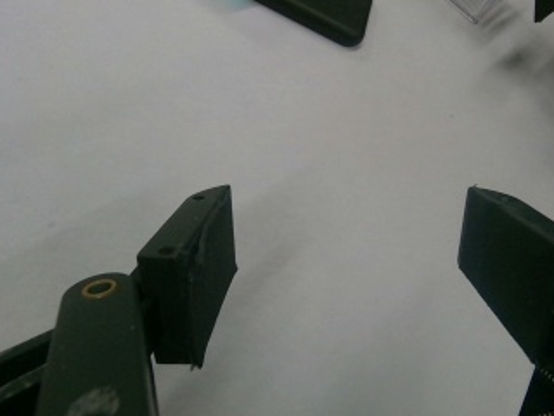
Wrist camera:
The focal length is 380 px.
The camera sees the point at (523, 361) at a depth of 17 cm.
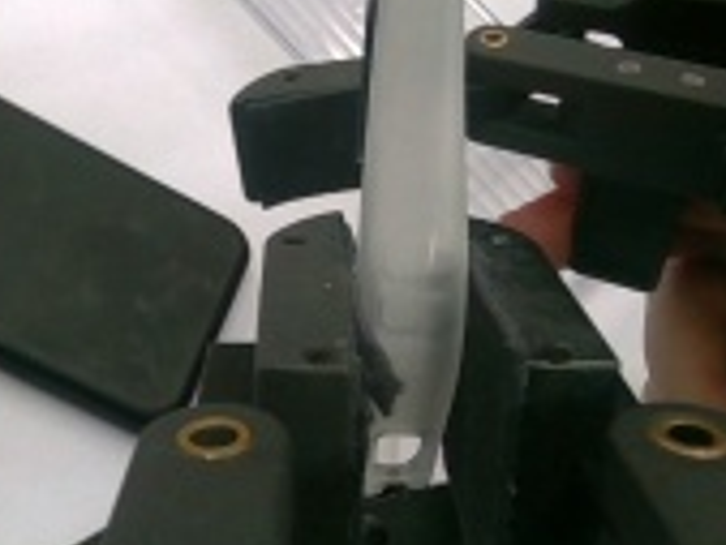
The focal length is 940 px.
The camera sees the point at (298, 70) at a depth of 17 cm.
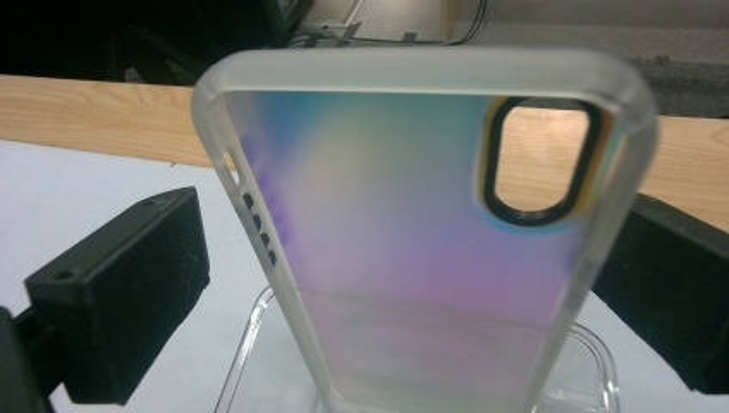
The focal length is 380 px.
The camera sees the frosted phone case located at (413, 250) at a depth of 9 cm.
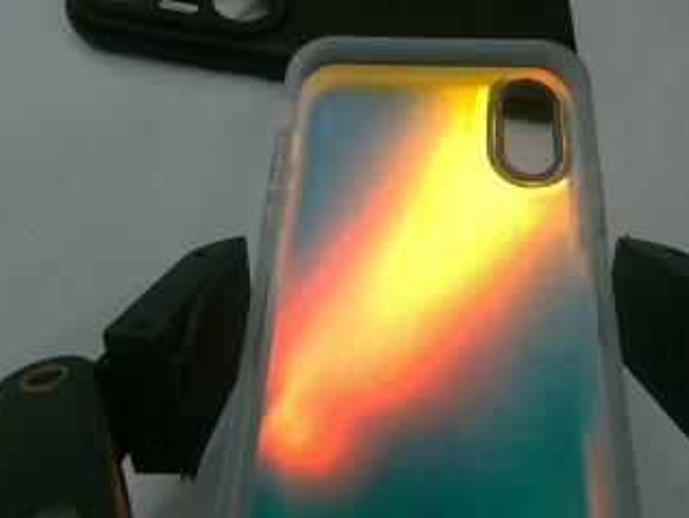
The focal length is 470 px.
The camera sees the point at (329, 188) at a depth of 9 cm.
